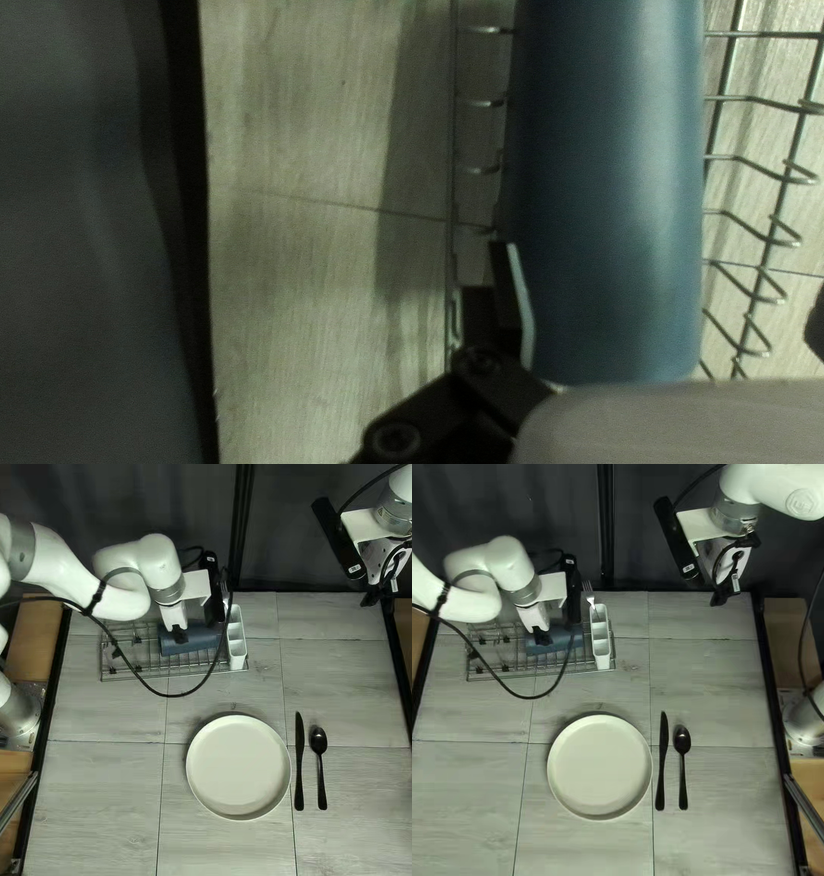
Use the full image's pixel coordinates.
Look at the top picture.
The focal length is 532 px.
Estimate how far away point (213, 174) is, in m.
0.288
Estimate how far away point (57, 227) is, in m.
0.257
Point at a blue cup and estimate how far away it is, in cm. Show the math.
Pixel: (610, 178)
Edge pixels: (503, 193), (702, 193)
Size in pixels = 702 − 503 = 199 px
Real size ≈ 7.5 cm
Distance = focal length × real size / size in pixels = 532 × 7.5 / 199 = 20.1 cm
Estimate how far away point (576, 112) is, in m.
0.187
